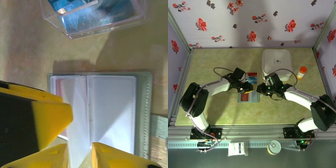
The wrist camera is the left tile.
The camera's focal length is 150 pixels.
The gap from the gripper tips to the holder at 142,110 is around 85 mm.
